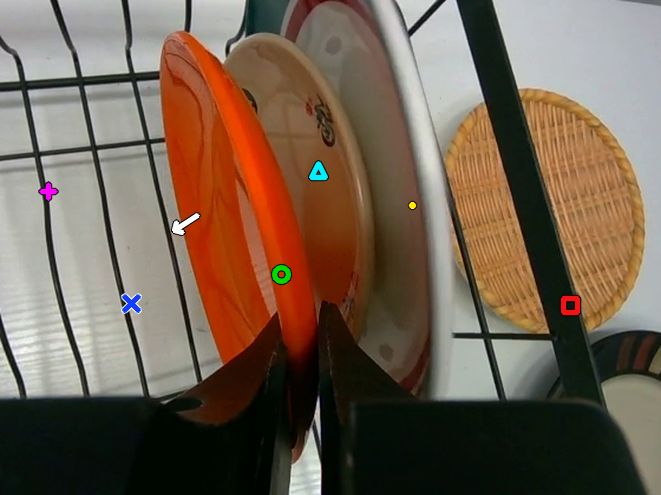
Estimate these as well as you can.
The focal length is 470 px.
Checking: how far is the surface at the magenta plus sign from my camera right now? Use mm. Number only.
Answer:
243
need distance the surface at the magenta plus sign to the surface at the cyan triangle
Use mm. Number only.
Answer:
170
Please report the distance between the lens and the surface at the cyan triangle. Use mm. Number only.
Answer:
154
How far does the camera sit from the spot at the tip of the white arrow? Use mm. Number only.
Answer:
260
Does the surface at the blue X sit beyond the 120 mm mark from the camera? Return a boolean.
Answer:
true
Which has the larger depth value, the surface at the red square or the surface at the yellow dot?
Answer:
surface at the red square
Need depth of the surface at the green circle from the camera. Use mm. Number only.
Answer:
111
